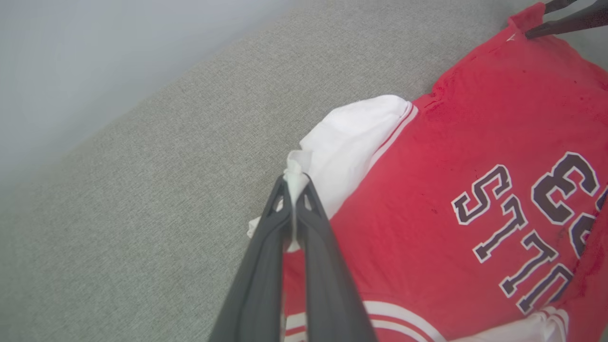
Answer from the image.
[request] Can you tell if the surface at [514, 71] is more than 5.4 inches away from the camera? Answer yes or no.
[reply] yes
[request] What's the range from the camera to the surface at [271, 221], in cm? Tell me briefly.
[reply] The surface at [271, 221] sits 7.6 centimetres from the camera.
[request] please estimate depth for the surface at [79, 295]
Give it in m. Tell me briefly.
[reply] Looking through the camera, the surface at [79, 295] is about 0.181 metres away.
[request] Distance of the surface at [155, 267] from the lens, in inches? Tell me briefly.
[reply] The distance between the lens and the surface at [155, 267] is 7.3 inches.
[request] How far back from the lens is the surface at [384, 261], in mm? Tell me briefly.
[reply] The estimated depth of the surface at [384, 261] from the camera is 181 millimetres.
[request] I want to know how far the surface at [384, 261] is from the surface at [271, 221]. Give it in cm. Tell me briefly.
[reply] The Euclidean distance from the surface at [384, 261] to the surface at [271, 221] measures 14.1 centimetres.
